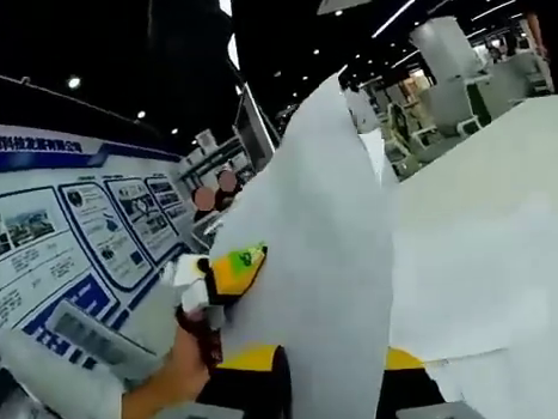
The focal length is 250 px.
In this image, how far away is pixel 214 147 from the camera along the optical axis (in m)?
4.739

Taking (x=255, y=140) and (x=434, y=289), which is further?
(x=255, y=140)

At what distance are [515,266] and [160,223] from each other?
3.468 meters

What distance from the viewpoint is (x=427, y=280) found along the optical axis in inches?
8.31

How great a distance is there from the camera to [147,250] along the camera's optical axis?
8.008 ft

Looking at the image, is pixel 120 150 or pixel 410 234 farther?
pixel 120 150

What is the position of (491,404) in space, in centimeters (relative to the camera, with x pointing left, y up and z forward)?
(-11.9, -11.2, 7.1)

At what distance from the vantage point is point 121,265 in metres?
1.884

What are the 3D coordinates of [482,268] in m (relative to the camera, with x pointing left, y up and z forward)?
(-0.184, -0.051, 0.171)

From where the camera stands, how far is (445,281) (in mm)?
192

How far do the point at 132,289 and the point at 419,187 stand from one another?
2224mm

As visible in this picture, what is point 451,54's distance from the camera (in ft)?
13.797

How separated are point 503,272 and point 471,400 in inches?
4.77

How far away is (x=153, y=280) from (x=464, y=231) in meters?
2.569

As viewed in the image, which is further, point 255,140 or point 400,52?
point 400,52

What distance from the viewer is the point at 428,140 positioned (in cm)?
195.3

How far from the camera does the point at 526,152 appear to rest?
267 millimetres

